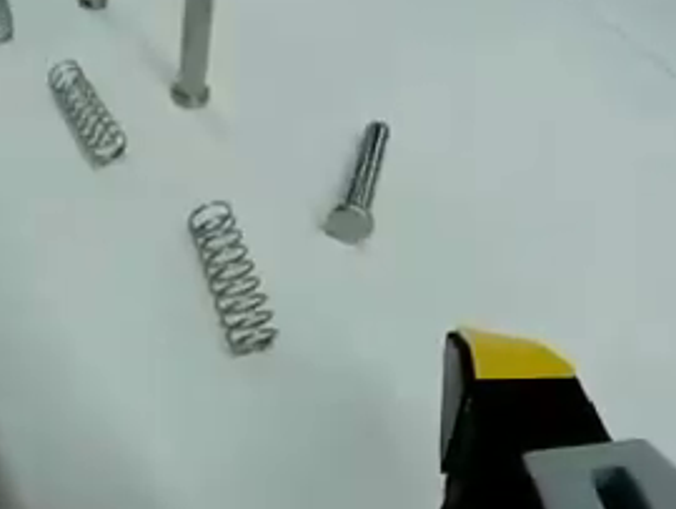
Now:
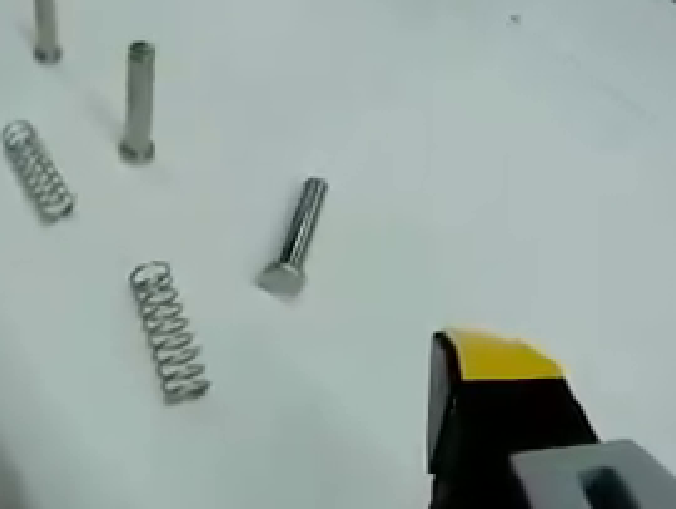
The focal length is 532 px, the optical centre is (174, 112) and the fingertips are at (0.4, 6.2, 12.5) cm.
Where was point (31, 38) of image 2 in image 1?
out of view
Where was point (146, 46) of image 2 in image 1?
out of view
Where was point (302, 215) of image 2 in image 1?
[366, 159]
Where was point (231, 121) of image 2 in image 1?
[286, 68]
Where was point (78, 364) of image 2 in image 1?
[134, 313]
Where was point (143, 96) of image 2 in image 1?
[199, 37]
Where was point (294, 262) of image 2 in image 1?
[361, 203]
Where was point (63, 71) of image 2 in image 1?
[110, 17]
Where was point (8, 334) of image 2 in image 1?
[57, 281]
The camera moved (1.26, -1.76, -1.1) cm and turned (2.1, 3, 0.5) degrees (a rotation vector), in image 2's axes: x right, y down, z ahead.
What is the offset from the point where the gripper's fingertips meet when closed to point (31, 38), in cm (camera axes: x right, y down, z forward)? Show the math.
Same point in image 1: out of view, so can't triangulate
Estimated depth ≈ 32.4 cm
Right of the camera ≈ -9.0 cm
Down from the camera ≈ -4.7 cm
Offset = (right, down, depth) − fingertips = (-9.0, -4.7, 32.4) − (0.4, 6.2, 12.5) = (-9.4, -10.9, 19.9) cm
Would the fingertips close on that exact spot? no
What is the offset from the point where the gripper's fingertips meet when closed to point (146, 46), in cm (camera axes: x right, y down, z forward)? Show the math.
Same point in image 1: out of view, so can't triangulate
Estimated depth ≈ 21.6 cm
Right of the camera = (x − centre x) × depth ÷ focal length = (146 − 174) × 21.6 ÷ 532 = -1.1 cm
Down from the camera = (y − centre y) × depth ÷ focal length = (46 − 112) × 21.6 ÷ 532 = -2.7 cm
Offset = (right, down, depth) − fingertips = (-1.1, -2.7, 21.6) − (0.4, 6.2, 12.5) = (-1.5, -8.9, 9.1) cm
Would the fingertips close on that exact spot? no
